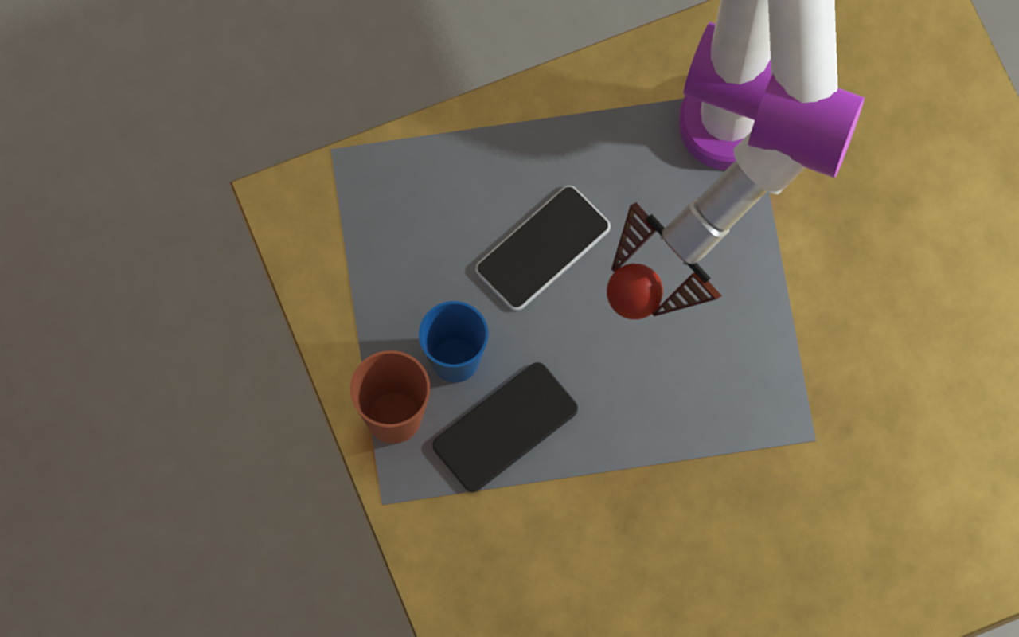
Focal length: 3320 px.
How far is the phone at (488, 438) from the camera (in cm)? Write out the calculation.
Real size ≈ 15.2 cm
Edges: (449, 469), (559, 384)
Size in the image = √((559 − 449)² + (469 − 384)²) = 139 px
Depth = focal length × real size ÷ size in the image = 3320 × 15.2 ÷ 139 = 363.1 cm
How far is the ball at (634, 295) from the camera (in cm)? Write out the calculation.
Real size ≈ 5.5 cm
Edges: (634, 263), (634, 318)
Size in the image = 318 − 263 = 55 px
Depth = focal length × real size ÷ size in the image = 3320 × 5.5 ÷ 55 = 332.0 cm
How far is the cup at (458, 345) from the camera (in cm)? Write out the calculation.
Real size ≈ 8.3 cm
Edges: (438, 304), (473, 374)
Size in the image = √((473 − 438)² + (374 − 304)²) = 78 px
Depth = focal length × real size ÷ size in the image = 3320 × 8.3 ÷ 78 = 353.3 cm
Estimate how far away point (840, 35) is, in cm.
374.1
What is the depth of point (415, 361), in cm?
351.0
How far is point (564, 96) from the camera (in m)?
3.72
